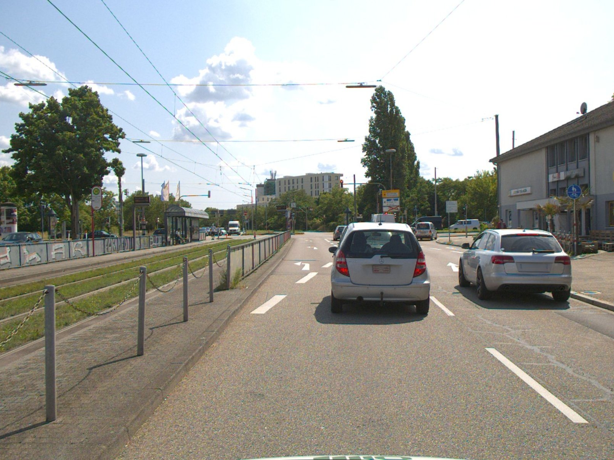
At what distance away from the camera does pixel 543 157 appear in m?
43.8

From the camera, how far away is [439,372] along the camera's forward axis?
646cm

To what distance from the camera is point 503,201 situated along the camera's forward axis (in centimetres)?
5302

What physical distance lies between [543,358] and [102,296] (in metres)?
10.9

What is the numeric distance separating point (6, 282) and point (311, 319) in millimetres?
12550

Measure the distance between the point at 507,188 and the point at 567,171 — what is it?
39.2 feet

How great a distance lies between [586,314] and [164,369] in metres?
7.74

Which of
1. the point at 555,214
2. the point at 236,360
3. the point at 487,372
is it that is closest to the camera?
the point at 487,372

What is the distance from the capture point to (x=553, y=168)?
1668 inches

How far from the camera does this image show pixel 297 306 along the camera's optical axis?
11.9 m

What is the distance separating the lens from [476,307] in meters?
11.8

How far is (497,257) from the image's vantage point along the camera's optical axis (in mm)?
12264

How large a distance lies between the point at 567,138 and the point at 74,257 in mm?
30516

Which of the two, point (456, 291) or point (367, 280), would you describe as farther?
point (456, 291)

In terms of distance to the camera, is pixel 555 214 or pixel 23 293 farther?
pixel 555 214

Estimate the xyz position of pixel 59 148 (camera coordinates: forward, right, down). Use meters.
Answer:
(51.11, -20.12, -6.31)

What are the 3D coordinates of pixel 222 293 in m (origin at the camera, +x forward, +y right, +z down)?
(13.08, -1.76, 1.27)

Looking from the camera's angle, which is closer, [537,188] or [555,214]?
[555,214]

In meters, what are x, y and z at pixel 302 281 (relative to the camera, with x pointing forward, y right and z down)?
(17.07, -0.12, 1.36)

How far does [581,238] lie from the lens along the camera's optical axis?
31.0 metres

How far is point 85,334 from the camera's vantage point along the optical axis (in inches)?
333

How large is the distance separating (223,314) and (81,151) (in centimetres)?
4861

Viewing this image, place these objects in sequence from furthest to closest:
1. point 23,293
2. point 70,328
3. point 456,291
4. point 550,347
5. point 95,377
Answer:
point 23,293 → point 456,291 → point 70,328 → point 550,347 → point 95,377
